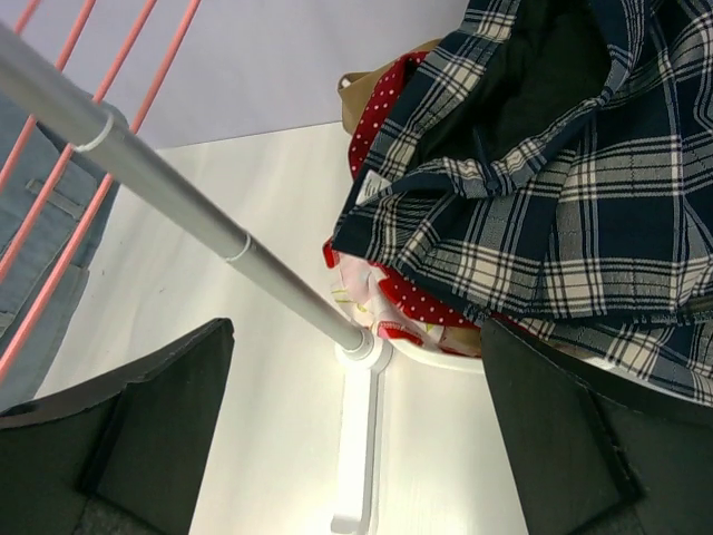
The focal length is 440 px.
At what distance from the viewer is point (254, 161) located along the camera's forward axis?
0.673 meters

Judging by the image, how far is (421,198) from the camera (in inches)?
14.26

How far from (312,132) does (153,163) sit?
0.489 metres

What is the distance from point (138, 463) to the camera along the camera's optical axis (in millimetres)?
86

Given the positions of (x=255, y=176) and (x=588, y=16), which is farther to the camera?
(x=255, y=176)

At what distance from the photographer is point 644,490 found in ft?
0.214

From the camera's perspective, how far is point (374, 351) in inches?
17.87

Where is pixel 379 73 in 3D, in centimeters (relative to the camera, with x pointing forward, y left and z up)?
(39.8, -1.7, 18.2)

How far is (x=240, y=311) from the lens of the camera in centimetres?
55.9

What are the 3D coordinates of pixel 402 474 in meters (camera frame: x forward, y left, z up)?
(0.420, -0.040, -0.195)

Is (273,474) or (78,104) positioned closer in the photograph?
(78,104)

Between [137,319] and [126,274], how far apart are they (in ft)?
0.284

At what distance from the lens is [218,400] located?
0.136 meters

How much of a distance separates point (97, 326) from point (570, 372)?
0.683m

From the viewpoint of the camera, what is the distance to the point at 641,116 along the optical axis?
0.950ft

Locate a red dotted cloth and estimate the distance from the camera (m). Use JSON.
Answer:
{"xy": [377, 109], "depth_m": 0.353}

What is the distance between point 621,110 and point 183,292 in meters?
0.542

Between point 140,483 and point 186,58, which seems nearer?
point 140,483
